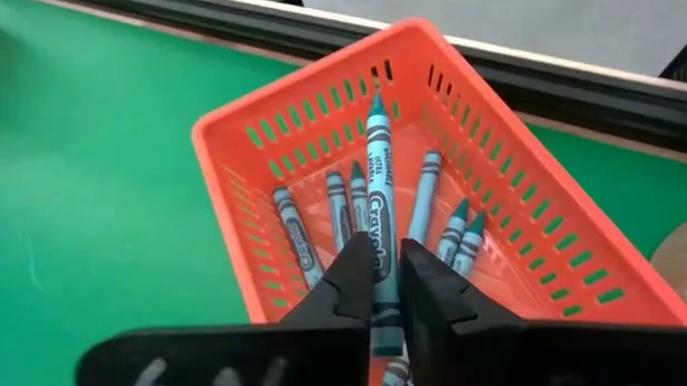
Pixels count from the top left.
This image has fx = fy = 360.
Prompt: Report the depth value at the point at (469, 255). A rough figure will do.
Response: 156 millimeters

Prompt: Estimate, in the real 3D scene, the distance from the point at (469, 255) to the point at (648, 247). A rough figure will do.
Response: 78 millimeters

Prompt: Please compare the point at (497, 242) and the point at (7, 111) and say which is nearer to the camera.
Response: The point at (497, 242)

Prompt: Depth check: is the point at (335, 142) in front of the point at (142, 147) from the camera's point of view?
Response: Yes

Prompt: How distant is the point at (335, 142) from the point at (7, 111)? A rough figure will do.
Response: 280 millimeters

